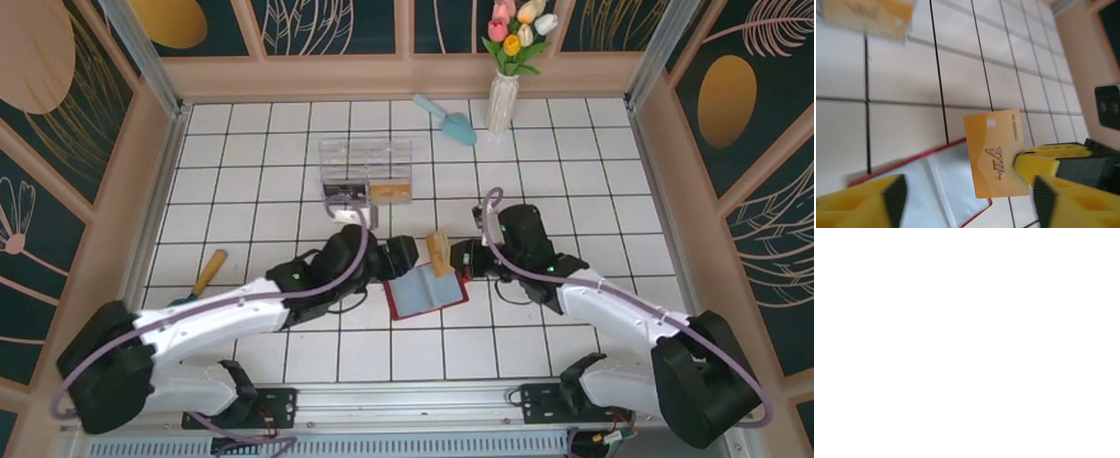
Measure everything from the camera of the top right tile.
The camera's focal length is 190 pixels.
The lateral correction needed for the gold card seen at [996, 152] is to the right.
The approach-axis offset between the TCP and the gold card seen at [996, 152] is 8 centimetres.
